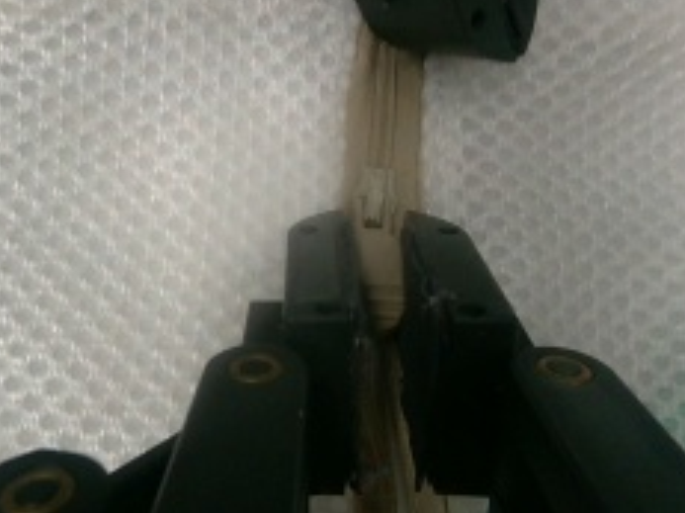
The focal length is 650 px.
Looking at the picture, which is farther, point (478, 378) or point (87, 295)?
point (87, 295)

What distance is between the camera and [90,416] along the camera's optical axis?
4.32 inches

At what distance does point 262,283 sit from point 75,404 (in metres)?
0.038

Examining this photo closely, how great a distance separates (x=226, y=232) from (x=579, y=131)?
6.8 centimetres

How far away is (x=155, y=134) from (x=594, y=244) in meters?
0.082

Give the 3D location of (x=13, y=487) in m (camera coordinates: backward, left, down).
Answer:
(-0.056, 0.029, 0.021)

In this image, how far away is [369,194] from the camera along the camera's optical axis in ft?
0.324

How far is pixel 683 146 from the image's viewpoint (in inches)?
4.86

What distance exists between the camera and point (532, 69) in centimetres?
12.1

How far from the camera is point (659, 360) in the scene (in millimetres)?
120

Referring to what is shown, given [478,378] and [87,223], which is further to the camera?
[87,223]

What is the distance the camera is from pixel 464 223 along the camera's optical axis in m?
0.118

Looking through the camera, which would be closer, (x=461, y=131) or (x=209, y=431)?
(x=209, y=431)

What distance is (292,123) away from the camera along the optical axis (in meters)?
0.116

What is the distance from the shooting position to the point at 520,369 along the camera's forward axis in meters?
0.070

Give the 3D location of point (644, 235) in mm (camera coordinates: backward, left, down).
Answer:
(-122, -56, -4)

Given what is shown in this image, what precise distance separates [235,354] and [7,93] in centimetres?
7.3

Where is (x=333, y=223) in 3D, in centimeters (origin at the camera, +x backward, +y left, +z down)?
(-9.4, 0.1, -0.5)

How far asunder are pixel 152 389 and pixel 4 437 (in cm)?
2.6

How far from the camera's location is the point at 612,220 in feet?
0.398

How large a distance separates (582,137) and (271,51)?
0.060m
